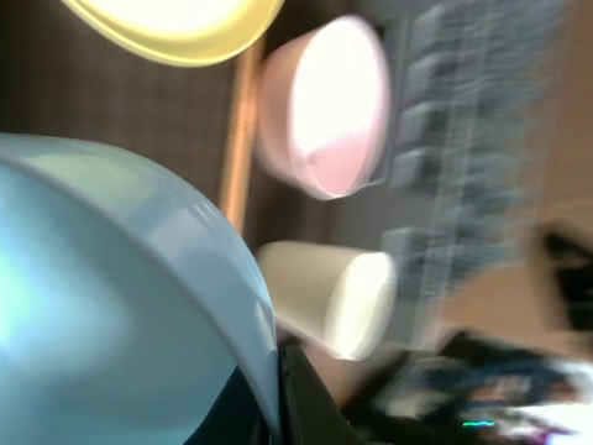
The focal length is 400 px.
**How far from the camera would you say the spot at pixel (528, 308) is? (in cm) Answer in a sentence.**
Relative to the camera, the spot at pixel (528, 308) sits at a depth of 89.6 centimetres.

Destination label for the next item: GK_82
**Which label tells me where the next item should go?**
GK_82

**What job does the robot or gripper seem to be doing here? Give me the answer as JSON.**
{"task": "picking up or moving tableware", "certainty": "likely, but one photo cannot confirm it"}

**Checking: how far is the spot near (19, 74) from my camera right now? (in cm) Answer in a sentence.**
The z-distance from the camera to the spot near (19, 74) is 15.8 centimetres.

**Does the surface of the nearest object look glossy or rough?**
Smooth and glossy

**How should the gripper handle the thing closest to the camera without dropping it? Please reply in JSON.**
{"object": "light blue bowl", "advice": "pinch the rim gently but firmly, and keep it level while moving"}

